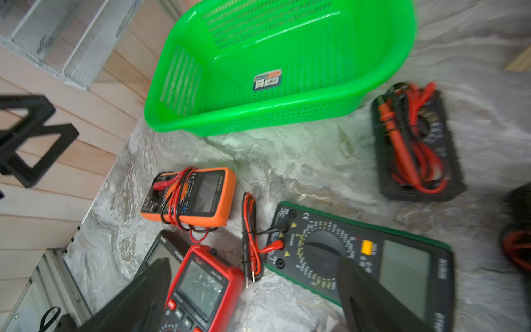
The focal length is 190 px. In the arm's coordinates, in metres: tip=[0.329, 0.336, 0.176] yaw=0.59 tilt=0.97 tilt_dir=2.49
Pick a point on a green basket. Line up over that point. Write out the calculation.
Green basket: at (380, 79)
Spot straight below the gripper: (309, 262)
Error right in the picture ≈ 0.095 m
Error up in the picture ≈ 0.145 m
Picture right, in the arm's axes = (cos(yaw), sin(yaw)) = (cos(0.59), sin(0.59)) = (0.831, 0.556)
Picture up, in the arm's axes = (-sin(yaw), cos(yaw)) = (-0.556, 0.831)
Move = error right * picture right + error up * picture up = 0.095 * (0.831, 0.556) + 0.145 * (-0.556, 0.831) = (-0.002, 0.173) m
Goal = tip + move = (0.329, 0.336) + (-0.002, 0.173) = (0.327, 0.509) m
Distance to move = sqrt((-0.002)^2 + 0.173^2) = 0.173 m
Lined up before moving (within 0.02 m)? 0.173 >= 0.02, so no
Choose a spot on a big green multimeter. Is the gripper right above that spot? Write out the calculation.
Big green multimeter: at (402, 264)
Spot straight below the gripper: (309, 262)
Error right in the picture ≈ 0.087 m
Error up in the picture ≈ 0.000 m
Picture right, in the arm's axes = (cos(yaw), sin(yaw)) = (cos(0.59), sin(0.59)) = (0.831, 0.556)
Picture up, in the arm's axes = (-sin(yaw), cos(yaw)) = (-0.556, 0.831)
Move = error right * picture right + error up * picture up = 0.087 * (0.831, 0.556) + 0.000 * (-0.556, 0.831) = (0.072, 0.048) m
Goal = tip + move = (0.329, 0.336) + (0.072, 0.048) = (0.401, 0.384) m
Distance to move = sqrt(0.072^2 + 0.048^2) = 0.087 m
Lined up (within 0.02 m)? 0.087 >= 0.02, so no
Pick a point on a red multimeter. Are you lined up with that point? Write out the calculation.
Red multimeter: at (201, 290)
Spot straight below the gripper: (309, 262)
Error right in the picture ≈ -0.127 m
Error up in the picture ≈ -0.030 m
Picture right, in the arm's axes = (cos(yaw), sin(yaw)) = (cos(0.59), sin(0.59)) = (0.831, 0.556)
Picture up, in the arm's axes = (-sin(yaw), cos(yaw)) = (-0.556, 0.831)
Move = error right * picture right + error up * picture up = -0.127 * (0.831, 0.556) + (-0.030) * (-0.556, 0.831) = (-0.089, -0.096) m
Goal = tip + move = (0.329, 0.336) + (-0.089, -0.096) = (0.240, 0.240) m
Distance to move = sqrt((-0.089)^2 + (-0.096)^2) = 0.131 m
Lined up (within 0.02 m)? 0.131 >= 0.02, so no
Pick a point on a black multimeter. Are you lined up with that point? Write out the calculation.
Black multimeter: at (416, 143)
Spot straight below the gripper: (309, 262)
Error right in the picture ≈ 0.123 m
Error up in the picture ≈ 0.104 m
Picture right, in the arm's axes = (cos(yaw), sin(yaw)) = (cos(0.59), sin(0.59)) = (0.831, 0.556)
Picture up, in the arm's axes = (-sin(yaw), cos(yaw)) = (-0.556, 0.831)
Move = error right * picture right + error up * picture up = 0.123 * (0.831, 0.556) + 0.104 * (-0.556, 0.831) = (0.044, 0.155) m
Goal = tip + move = (0.329, 0.336) + (0.044, 0.155) = (0.373, 0.491) m
Distance to move = sqrt(0.044^2 + 0.155^2) = 0.161 m
Lined up (within 0.02 m)? 0.161 >= 0.02, so no
